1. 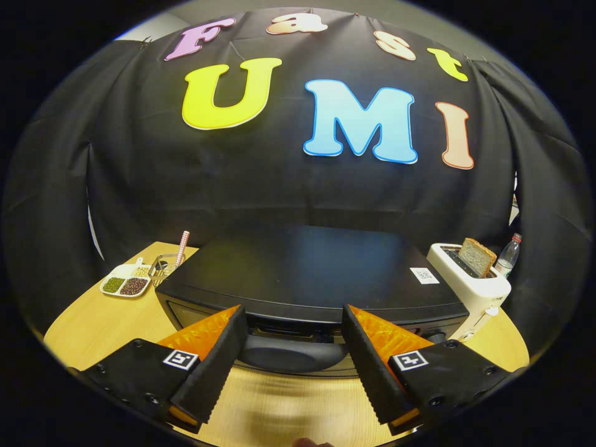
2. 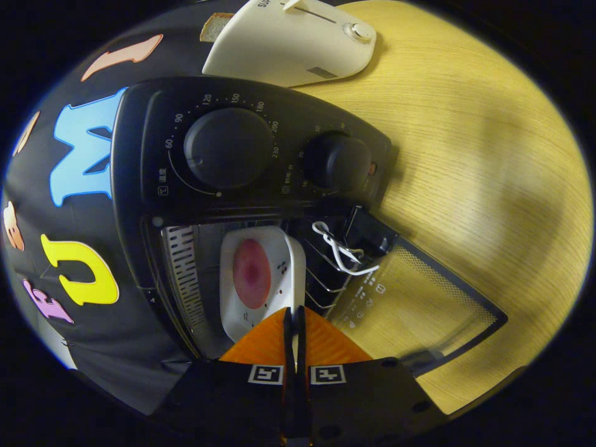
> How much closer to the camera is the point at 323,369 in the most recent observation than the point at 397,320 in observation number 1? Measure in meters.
0.079
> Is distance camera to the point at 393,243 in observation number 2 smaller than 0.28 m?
yes
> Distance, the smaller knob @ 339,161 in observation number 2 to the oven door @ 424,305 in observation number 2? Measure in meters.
0.143
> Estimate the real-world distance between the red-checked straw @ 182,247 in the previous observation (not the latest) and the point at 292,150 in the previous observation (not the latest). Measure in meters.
0.399
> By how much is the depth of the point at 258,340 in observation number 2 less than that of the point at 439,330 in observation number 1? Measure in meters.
0.043
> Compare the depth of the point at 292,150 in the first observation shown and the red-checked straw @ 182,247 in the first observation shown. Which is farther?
point at 292,150 in the first observation shown
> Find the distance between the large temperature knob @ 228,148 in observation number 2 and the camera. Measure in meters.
0.077
